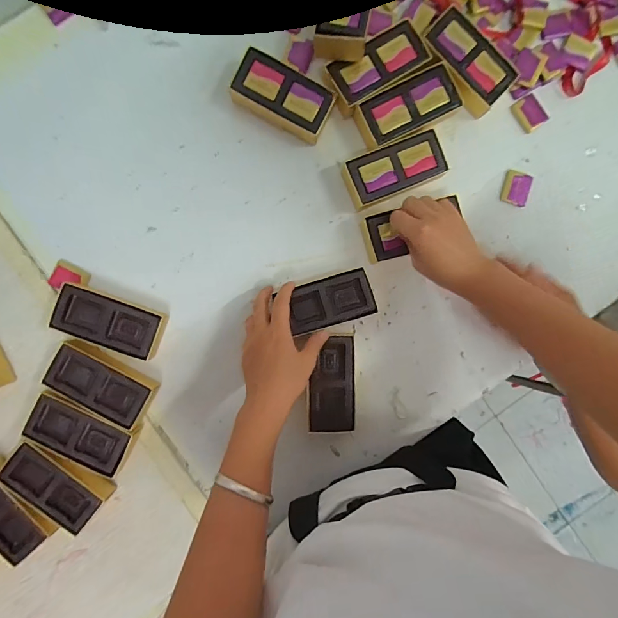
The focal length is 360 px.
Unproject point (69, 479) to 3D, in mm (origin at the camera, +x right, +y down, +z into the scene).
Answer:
(-278, 198, 423)

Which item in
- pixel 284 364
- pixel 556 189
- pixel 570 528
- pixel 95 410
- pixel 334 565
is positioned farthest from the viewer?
pixel 570 528

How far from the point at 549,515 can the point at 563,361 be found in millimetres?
1280

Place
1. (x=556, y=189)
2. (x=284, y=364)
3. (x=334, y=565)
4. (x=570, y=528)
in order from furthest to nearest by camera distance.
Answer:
(x=570, y=528)
(x=556, y=189)
(x=284, y=364)
(x=334, y=565)

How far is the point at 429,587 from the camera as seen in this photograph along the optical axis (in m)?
0.209

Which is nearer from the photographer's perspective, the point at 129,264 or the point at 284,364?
the point at 284,364

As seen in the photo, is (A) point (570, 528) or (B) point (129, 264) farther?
(A) point (570, 528)

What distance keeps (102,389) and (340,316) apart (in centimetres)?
28.3

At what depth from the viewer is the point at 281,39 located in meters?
0.443

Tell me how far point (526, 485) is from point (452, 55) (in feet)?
4.374

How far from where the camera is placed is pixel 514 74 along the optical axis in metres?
0.432

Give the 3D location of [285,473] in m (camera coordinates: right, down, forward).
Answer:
(-0.029, 0.203, 0.451)

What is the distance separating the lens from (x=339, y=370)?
0.432m

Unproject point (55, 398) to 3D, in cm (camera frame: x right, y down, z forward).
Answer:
(-28.8, 10.2, 41.4)

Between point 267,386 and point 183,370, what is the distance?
14.4cm

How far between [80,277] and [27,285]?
63 mm

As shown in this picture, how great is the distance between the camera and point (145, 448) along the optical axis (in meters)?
0.447

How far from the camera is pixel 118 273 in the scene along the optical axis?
44.2 cm

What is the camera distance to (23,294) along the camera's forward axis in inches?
17.28

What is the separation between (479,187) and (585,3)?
258mm

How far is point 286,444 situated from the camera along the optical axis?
1.500ft

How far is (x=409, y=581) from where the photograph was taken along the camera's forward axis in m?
0.219
